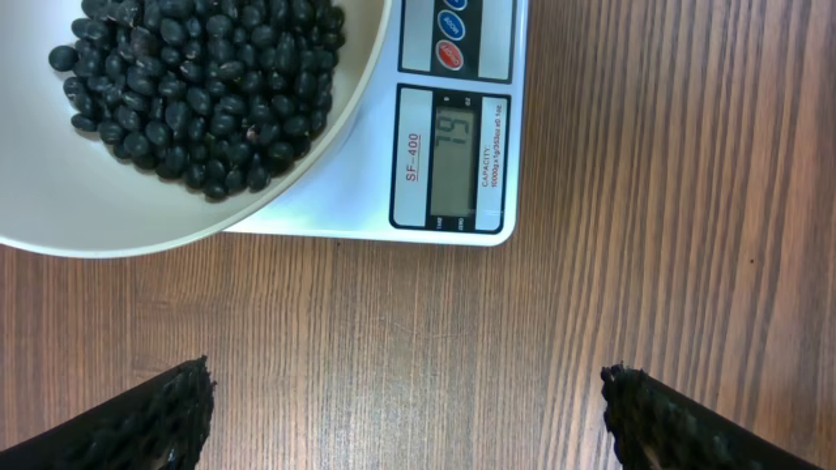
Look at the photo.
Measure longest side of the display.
52 millimetres.
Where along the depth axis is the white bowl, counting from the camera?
149 millimetres.
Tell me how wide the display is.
20 millimetres.
